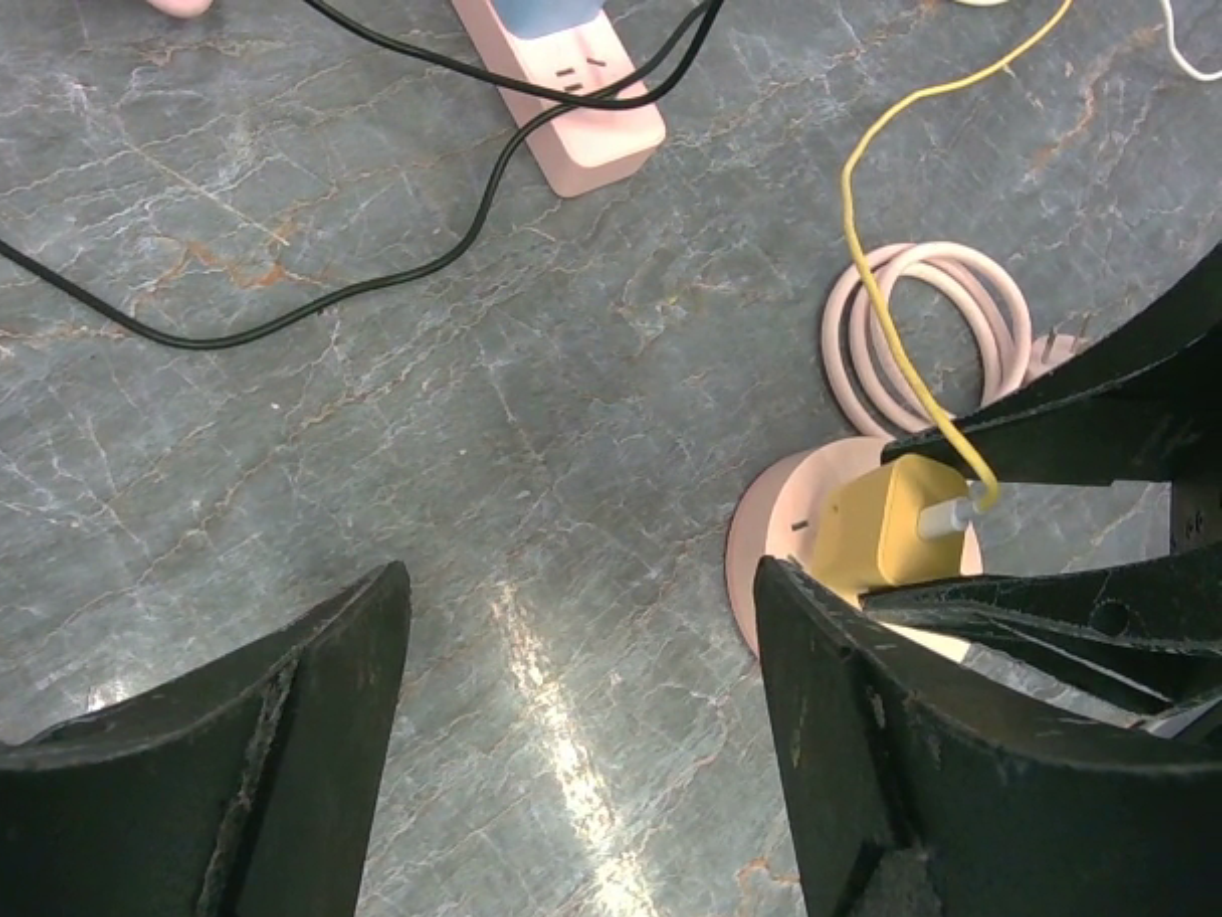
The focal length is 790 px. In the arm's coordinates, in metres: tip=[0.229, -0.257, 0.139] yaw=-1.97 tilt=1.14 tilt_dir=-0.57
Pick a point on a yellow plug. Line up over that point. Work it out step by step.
Yellow plug: pixel (871, 547)
Where the gripper would land: (455, 622)
Offset right in the picture ≈ 0.108 m
Offset up in the picture ≈ 0.019 m
Picture right, in the arm's axes = (cos(yaw), sin(yaw)) = (cos(-1.97), sin(-1.97)) = (-0.389, -0.921)
Picture up, in the arm's axes = (-sin(yaw), cos(yaw)) = (0.921, -0.389)
Move = offset right * picture right + offset up * picture up = 0.108 * (-0.389, -0.921) + 0.019 * (0.921, -0.389) = (-0.025, -0.107) m
New position = tip + move = (0.229, -0.257) + (-0.025, -0.107) = (0.204, -0.364) m
Distance to move = sqrt((-0.025)^2 + (-0.107)^2) = 0.110 m
Lined up to begin with (within 0.02 m)? 0.110 >= 0.02, so no
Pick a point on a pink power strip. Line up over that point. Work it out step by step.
Pink power strip: pixel (589, 149)
Where the gripper would land: (455, 622)
Offset right in the picture ≈ 0.035 m
Offset up in the picture ≈ 0.166 m
Picture right, in the arm's axes = (cos(yaw), sin(yaw)) = (cos(-1.97), sin(-1.97)) = (-0.389, -0.921)
Picture up, in the arm's axes = (-sin(yaw), cos(yaw)) = (0.921, -0.389)
Move = offset right * picture right + offset up * picture up = 0.035 * (-0.389, -0.921) + 0.166 * (0.921, -0.389) = (0.139, -0.097) m
New position = tip + move = (0.229, -0.257) + (0.139, -0.097) = (0.368, -0.354) m
Distance to move = sqrt(0.139^2 + (-0.097)^2) = 0.169 m
Lined up to begin with (within 0.02 m)? 0.169 >= 0.02, so no
